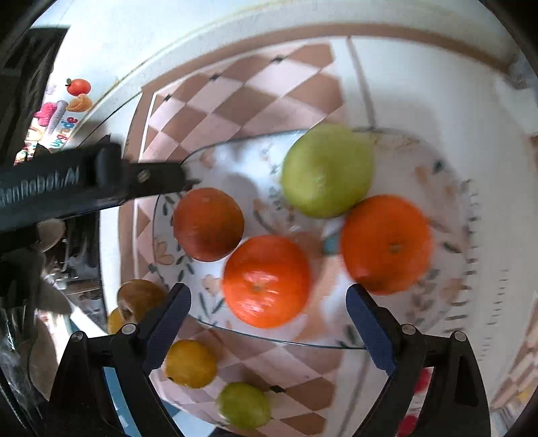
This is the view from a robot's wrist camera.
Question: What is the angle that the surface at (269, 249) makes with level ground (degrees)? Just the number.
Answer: 48

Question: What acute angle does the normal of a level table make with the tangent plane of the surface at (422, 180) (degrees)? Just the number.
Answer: 55

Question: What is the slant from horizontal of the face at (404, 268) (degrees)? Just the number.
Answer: 10

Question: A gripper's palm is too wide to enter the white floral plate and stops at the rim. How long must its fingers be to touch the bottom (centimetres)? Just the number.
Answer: 2

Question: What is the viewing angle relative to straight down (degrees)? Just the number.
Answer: 20

